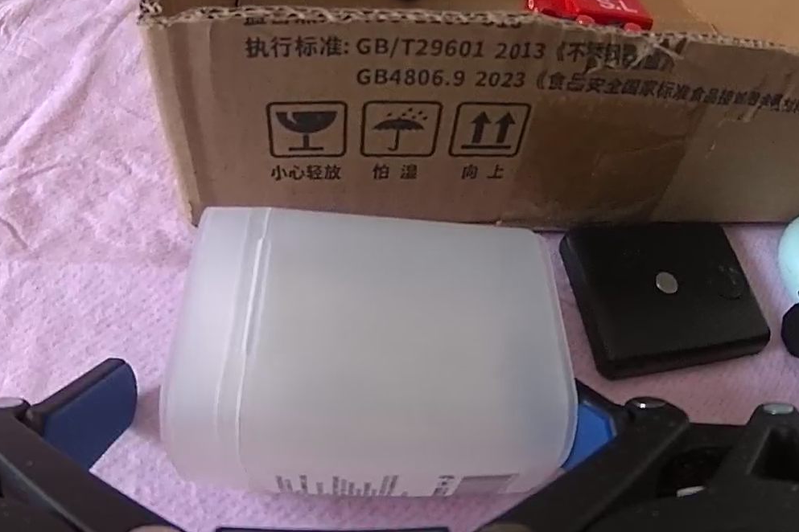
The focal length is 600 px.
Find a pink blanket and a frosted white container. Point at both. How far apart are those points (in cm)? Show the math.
Pink blanket: pixel (0, 236), depth ~ 18.0 cm
Frosted white container: pixel (348, 356), depth ~ 11.4 cm
Gap in the image plane ~ 11.6 cm
Depth gap = 18.0 - 11.4 = 6.6 cm
Total distance = sqrt(gap in the image plane**2 + depth gap**2) = sqrt(11.6**2 + 6.6**2) = 13.3 cm
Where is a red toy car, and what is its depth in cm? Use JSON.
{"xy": [581, 0], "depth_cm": 20.4}
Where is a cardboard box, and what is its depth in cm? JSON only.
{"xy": [456, 105], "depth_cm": 14.5}
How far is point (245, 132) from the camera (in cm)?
15.1
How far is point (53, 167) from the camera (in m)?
0.20
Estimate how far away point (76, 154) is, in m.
0.20
